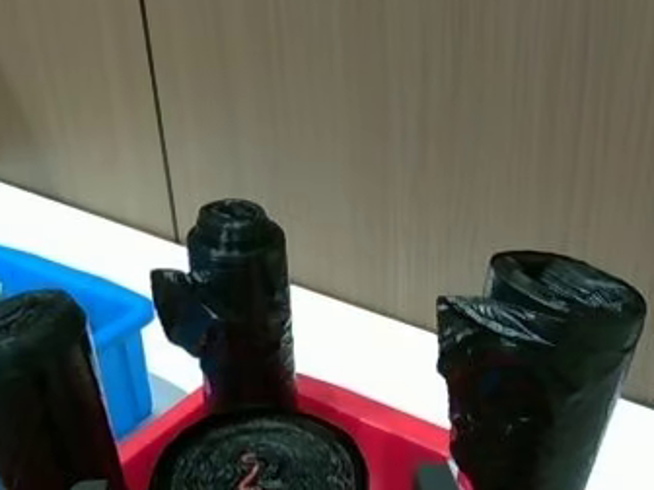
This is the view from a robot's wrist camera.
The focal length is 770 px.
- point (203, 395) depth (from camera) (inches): 12.5
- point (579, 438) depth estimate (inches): 9.1
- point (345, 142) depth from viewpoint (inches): 19.7
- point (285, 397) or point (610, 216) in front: point (285, 397)
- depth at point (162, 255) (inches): 24.7
